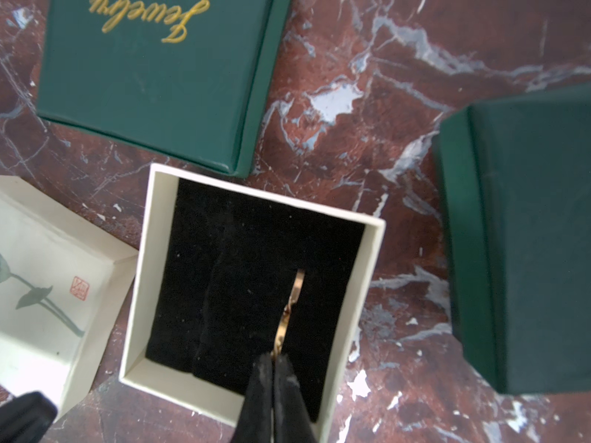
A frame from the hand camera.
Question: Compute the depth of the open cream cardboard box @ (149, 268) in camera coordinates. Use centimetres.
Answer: 9.7 cm

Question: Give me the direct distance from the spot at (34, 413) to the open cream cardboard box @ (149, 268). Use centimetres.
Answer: 4.9 cm

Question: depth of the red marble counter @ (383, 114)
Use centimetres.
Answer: 11.4 cm

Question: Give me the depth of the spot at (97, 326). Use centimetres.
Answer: 11.4 cm

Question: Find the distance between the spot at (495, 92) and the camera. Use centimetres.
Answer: 11.1 cm

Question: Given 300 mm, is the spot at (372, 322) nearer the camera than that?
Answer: yes

